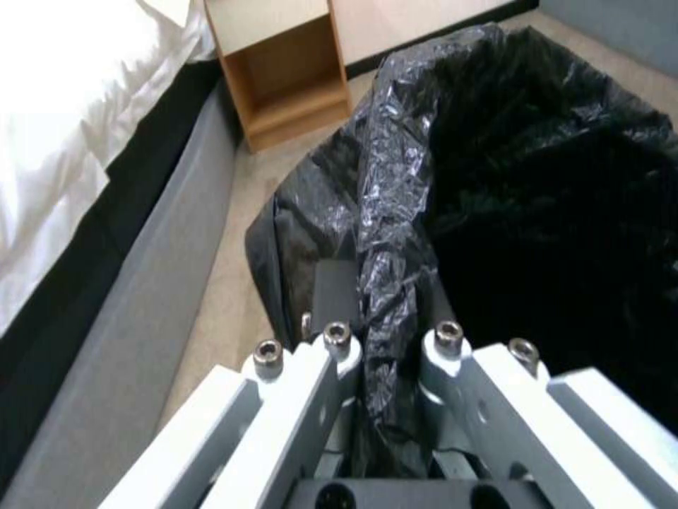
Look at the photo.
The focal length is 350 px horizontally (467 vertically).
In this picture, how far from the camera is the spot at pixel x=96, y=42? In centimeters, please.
60.1
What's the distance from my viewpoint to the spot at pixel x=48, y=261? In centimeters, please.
45.7
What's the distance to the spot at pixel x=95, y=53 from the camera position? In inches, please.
23.3
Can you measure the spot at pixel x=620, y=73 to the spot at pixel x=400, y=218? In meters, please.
1.215
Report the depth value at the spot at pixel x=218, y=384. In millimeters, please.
81
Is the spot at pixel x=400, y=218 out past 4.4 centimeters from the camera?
yes
